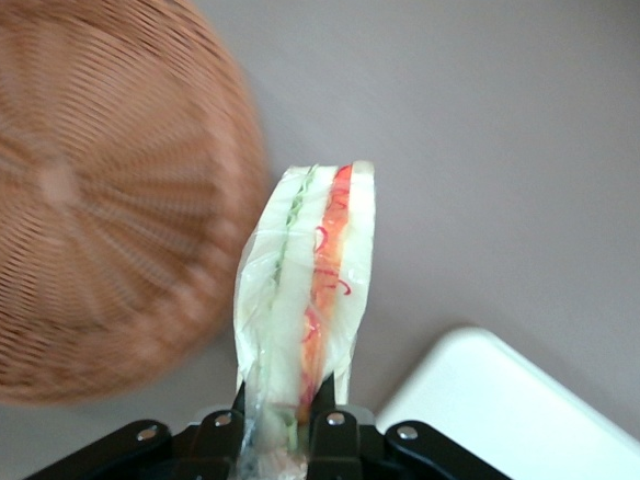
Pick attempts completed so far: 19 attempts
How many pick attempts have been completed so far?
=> So far, 19 pick attempts have been completed.
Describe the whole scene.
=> A black gripper holds a wrapped sandwich with white bread and green and orange-red fillings above a plain grey surface. A round brown woven basket is on the left, and a white object with a rounded corner is at the lower right.
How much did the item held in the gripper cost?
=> Can't tell from the photo.
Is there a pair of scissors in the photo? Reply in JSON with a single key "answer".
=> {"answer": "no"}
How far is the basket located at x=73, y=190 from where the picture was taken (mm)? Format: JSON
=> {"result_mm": 301}
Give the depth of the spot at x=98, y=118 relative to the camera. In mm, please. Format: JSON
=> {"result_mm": 295}
